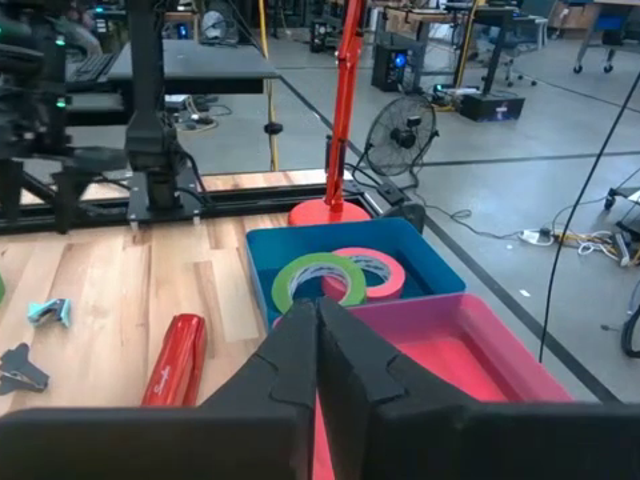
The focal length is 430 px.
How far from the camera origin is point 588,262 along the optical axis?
7.852 feet

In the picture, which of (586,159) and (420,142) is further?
(586,159)

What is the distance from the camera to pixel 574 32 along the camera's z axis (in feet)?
22.890

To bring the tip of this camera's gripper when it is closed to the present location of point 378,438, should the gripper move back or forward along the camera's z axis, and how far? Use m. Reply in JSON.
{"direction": "back", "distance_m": 0.048}

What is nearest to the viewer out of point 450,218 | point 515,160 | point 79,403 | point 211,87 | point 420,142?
point 79,403

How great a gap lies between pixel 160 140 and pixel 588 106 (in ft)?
18.754

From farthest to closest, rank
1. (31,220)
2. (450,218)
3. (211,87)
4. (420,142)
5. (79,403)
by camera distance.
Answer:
(420,142) > (450,218) > (211,87) > (31,220) > (79,403)

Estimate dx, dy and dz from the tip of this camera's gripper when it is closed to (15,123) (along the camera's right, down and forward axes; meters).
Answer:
(-0.266, -0.122, 0.243)

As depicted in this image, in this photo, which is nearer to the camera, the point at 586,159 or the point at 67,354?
the point at 67,354

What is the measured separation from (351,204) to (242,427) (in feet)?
2.683

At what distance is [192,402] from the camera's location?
1.421 ft

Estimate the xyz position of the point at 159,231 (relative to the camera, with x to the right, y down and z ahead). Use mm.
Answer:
(-276, -15, 716)

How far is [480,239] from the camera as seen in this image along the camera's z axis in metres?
2.505

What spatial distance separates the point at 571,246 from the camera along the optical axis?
2527 mm

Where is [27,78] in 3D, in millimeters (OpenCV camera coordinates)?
(-271, -151, 373)

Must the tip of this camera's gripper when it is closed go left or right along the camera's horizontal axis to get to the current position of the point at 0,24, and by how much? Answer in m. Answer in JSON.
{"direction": "left", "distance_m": 0.259}

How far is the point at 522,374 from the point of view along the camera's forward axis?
0.477 metres

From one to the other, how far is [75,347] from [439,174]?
3065 mm

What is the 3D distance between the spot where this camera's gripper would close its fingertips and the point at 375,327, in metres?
0.425

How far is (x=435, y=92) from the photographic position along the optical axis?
4.760 m

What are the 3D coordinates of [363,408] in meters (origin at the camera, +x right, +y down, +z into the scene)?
(0.007, 0.026, 0.068)

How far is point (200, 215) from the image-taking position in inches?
29.80

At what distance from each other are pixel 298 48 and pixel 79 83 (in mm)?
6026

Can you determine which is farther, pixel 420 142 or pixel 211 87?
pixel 420 142

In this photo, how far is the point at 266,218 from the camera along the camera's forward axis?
30.91 inches

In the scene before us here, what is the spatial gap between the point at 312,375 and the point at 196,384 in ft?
1.384

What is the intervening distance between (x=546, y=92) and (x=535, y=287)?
4.261m
